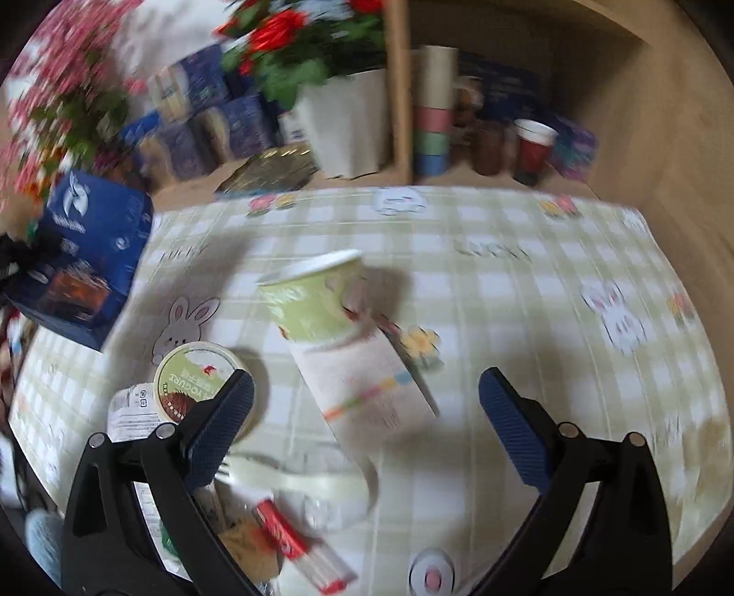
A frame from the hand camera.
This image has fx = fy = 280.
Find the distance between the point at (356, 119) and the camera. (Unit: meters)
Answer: 0.372 meters
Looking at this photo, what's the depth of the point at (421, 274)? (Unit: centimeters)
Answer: 27.6 centimeters
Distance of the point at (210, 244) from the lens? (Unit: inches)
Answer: 13.5 inches
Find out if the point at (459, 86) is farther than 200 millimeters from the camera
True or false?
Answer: true
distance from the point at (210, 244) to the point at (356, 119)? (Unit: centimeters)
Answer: 28.2 centimeters
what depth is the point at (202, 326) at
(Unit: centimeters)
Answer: 25.6 centimeters
